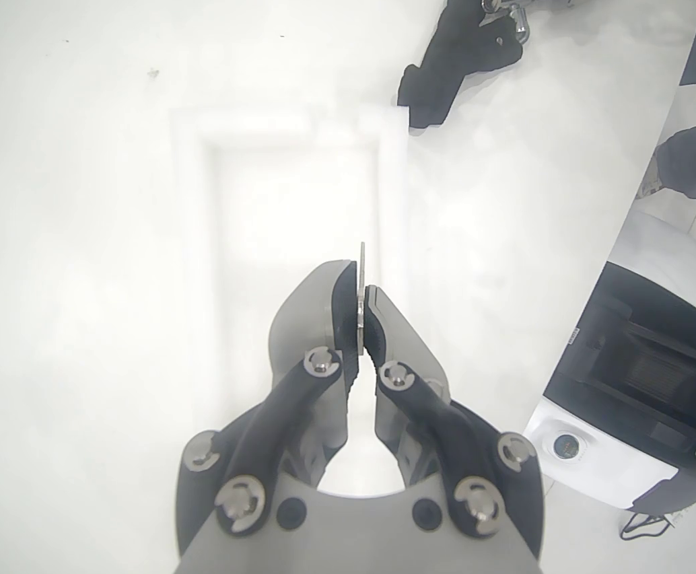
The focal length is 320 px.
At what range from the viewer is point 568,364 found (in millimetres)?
689

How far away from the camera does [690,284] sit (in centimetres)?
57.7

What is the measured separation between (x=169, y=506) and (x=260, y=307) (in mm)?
199

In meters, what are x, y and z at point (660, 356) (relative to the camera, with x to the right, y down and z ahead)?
(0.651, 0.146, 0.608)

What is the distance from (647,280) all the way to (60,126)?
892 millimetres

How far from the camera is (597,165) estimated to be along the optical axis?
27.0 cm

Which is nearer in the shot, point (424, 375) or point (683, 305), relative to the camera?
point (424, 375)

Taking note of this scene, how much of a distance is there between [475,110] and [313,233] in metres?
0.172

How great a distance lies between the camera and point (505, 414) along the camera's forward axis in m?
0.283

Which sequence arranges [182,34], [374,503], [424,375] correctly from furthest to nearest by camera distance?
[182,34] > [424,375] > [374,503]

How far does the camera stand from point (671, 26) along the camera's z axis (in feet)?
0.858

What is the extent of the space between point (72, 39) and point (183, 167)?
14.2cm

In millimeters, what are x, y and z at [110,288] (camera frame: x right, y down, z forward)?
(-195, 1, 266)

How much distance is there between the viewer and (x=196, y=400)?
0.271 m

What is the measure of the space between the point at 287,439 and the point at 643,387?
33.27 inches

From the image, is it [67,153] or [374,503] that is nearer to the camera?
[374,503]

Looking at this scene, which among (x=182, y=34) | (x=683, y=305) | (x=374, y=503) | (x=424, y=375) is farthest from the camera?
(x=683, y=305)

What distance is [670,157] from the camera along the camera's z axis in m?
0.722

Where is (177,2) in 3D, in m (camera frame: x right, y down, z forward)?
(-0.139, -0.230, 0.252)

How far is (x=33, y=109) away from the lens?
0.833 feet

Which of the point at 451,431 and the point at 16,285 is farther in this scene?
the point at 16,285

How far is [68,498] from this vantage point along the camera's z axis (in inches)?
10.89

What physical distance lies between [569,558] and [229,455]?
156.7 cm
